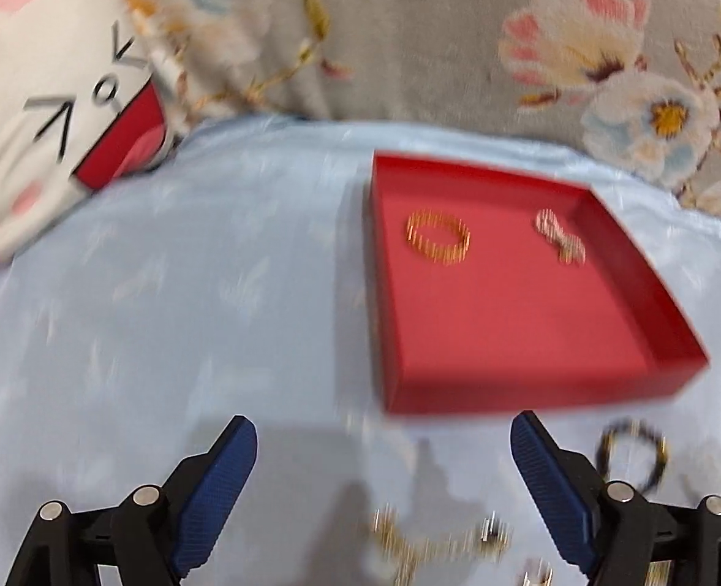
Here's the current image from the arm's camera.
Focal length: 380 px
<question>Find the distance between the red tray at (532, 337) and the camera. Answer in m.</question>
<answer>0.253 m</answer>
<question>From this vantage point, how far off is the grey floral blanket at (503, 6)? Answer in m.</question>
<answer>0.312 m</answer>
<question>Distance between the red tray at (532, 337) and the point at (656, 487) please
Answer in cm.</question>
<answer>14.6 cm</answer>
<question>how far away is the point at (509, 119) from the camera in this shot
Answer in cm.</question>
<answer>43.4 cm</answer>
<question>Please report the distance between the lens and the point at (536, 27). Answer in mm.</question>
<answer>321 mm</answer>
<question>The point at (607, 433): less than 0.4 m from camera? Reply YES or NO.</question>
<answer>YES</answer>
